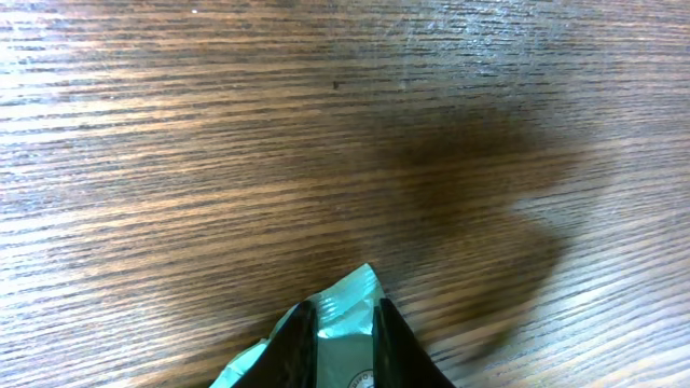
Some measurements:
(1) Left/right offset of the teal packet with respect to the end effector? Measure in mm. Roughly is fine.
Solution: right by 1mm
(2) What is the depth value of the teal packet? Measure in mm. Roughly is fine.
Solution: 96mm
